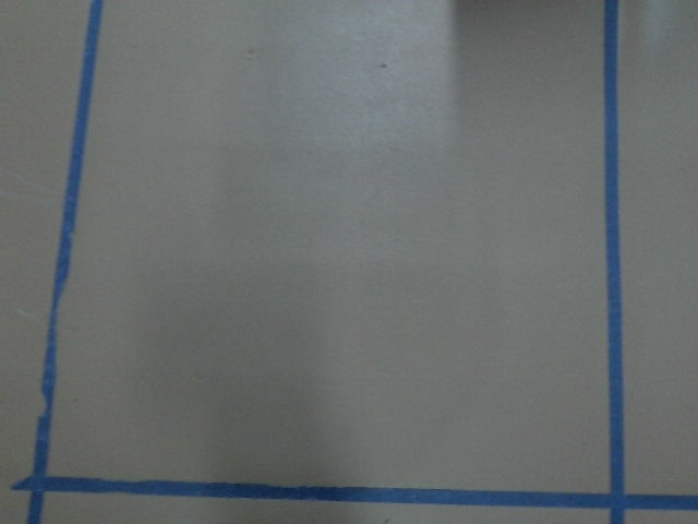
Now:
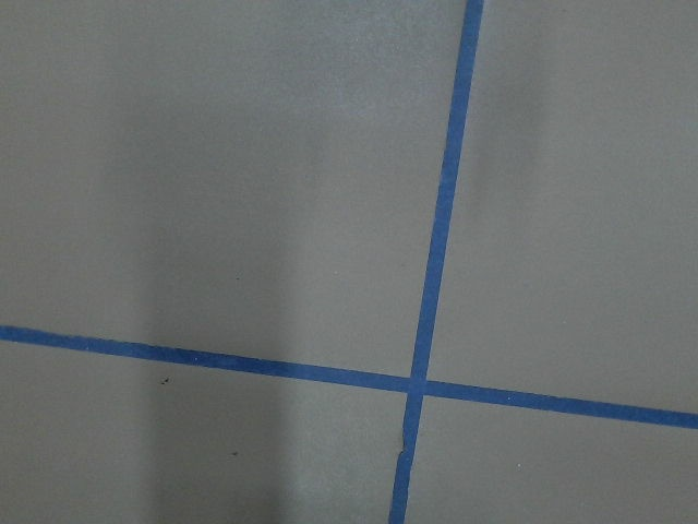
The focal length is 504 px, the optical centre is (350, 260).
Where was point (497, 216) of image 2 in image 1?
[660, 338]
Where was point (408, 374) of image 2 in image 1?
[608, 491]
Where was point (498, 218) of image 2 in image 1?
[661, 340]
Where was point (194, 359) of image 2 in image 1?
[411, 498]
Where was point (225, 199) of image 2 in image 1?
[426, 346]
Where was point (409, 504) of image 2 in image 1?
out of view
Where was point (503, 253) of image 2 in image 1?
[670, 370]
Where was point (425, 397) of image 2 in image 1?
[627, 511]
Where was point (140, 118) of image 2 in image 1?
[348, 285]
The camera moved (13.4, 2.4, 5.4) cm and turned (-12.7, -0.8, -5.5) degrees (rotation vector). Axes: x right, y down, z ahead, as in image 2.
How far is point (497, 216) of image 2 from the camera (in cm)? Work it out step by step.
Same point in image 1: (660, 338)
Lens distortion: small
Without the rotation = (660, 338) rotated by (12.7, 0.8, 5.5) degrees = (661, 255)
Disparity in x = 661 - 497 = 164 px
Pixels from centre = 661 - 350 = 311 px
Depth = (focal length × move right - pixels from centre × move ahead) / disparity = (504 × 13.4 - 311 × 5.4) / 164 = (6753.6 - 1679.4) / 164 = 5074.2 / 164 = 30.9 cm
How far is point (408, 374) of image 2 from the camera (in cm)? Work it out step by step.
Same point in image 1: (608, 491)
Lens distortion: small
Without the rotation = (608, 491) rotated by (12.7, 0.8, 5.5) degrees = (580, 389)
Disparity in x = 580 - 408 = 172 px
Pixels from centre = 580 - 350 = 230 px
Depth = (focal length × move right - pixels from centre × move ahead) / disparity = (504 × 13.4 - 230 × 5.4) / 172 = (6753.6 - 1242) / 172 = 5511.6 / 172 = 32.0 cm
